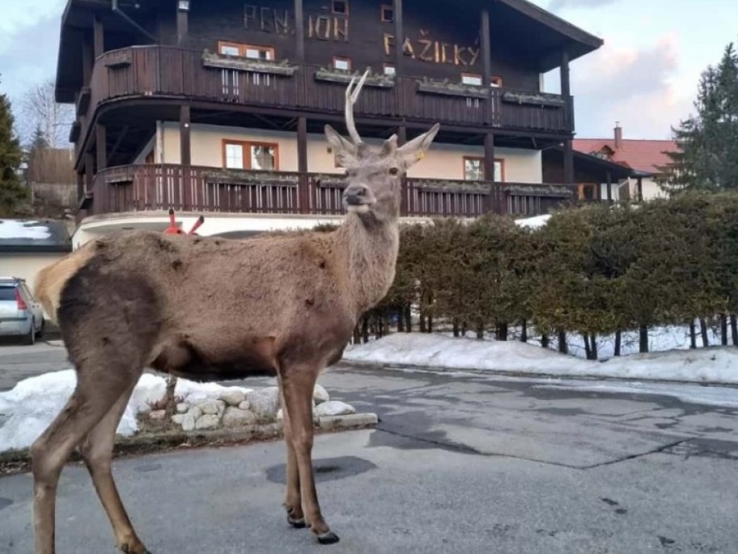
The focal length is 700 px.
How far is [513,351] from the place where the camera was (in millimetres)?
12810

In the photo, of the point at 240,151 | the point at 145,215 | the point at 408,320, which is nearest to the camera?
the point at 408,320

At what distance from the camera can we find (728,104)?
102ft

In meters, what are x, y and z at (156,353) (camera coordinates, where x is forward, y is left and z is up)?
(3.94, 1.21, -0.44)

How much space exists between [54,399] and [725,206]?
9.75 m

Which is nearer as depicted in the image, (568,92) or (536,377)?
(536,377)

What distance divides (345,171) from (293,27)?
21053mm

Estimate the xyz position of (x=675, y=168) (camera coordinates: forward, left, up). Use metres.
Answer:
(43.58, -19.01, 6.71)

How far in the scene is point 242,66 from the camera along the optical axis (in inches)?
820

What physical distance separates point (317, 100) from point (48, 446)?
19.6 metres

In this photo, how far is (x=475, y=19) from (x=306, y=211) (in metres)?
11.6

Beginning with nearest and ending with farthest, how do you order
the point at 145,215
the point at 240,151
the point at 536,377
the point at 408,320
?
the point at 536,377 < the point at 408,320 < the point at 145,215 < the point at 240,151

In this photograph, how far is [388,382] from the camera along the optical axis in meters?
11.1

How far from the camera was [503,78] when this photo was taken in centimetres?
2823

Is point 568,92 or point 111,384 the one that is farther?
point 568,92

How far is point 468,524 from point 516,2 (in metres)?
24.6

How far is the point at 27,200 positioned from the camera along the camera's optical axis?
39236 mm

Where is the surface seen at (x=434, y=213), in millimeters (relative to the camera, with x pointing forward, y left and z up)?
(22873, -2160, 2084)

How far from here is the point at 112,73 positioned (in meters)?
20.1

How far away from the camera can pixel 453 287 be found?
541 inches

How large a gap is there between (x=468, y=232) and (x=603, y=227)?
2.61 meters

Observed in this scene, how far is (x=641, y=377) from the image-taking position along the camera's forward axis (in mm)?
10965

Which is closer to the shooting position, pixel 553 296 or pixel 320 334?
pixel 320 334
